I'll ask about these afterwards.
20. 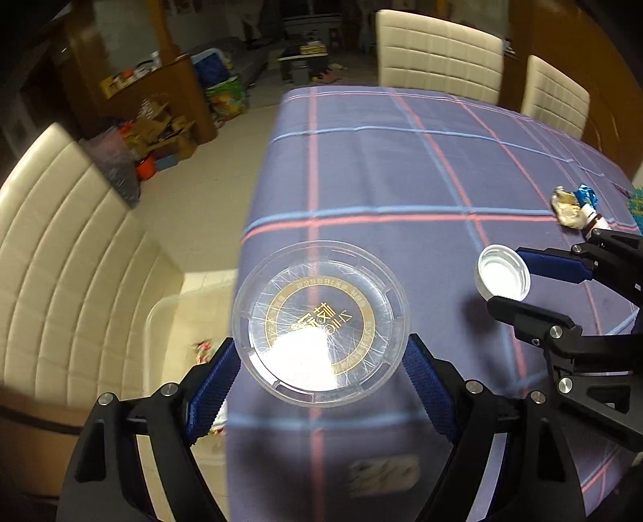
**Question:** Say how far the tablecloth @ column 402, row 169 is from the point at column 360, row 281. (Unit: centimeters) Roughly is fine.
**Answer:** About 18 cm

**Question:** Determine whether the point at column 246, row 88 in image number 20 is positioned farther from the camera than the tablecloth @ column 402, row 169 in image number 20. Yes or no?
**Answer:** Yes

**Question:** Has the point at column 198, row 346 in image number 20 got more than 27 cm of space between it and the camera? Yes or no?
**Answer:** Yes

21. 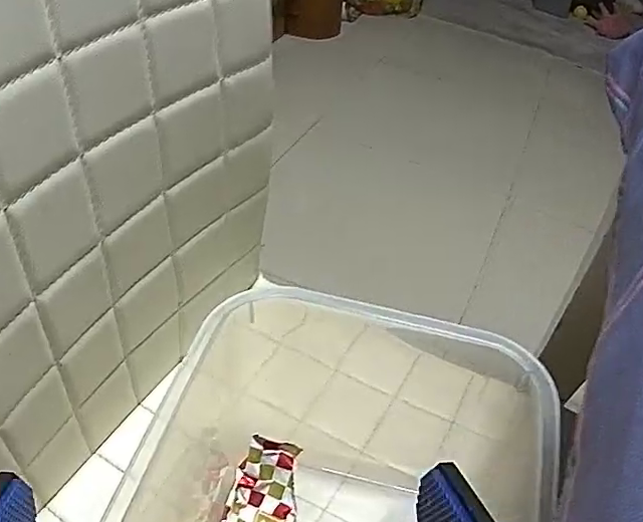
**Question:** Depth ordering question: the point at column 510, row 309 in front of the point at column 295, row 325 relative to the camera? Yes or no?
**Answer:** No

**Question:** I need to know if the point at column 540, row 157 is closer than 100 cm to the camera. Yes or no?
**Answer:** No

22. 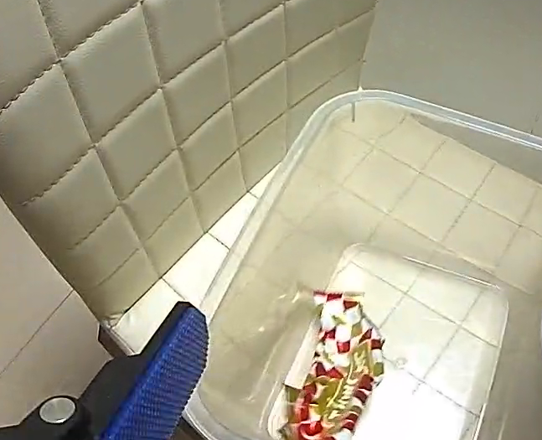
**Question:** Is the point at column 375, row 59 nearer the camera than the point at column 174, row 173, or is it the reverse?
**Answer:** The point at column 174, row 173

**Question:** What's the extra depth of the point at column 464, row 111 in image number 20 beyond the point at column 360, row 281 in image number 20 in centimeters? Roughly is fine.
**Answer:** About 21 cm

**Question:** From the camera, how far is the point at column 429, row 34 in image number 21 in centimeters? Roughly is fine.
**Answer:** About 243 cm

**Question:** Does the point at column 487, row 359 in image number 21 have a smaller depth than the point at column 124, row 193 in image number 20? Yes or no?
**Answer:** Yes

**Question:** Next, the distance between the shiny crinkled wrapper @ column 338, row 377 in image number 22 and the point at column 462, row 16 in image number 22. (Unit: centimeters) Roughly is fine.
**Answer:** About 136 cm

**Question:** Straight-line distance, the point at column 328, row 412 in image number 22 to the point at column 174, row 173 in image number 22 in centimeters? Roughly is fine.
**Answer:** About 22 cm

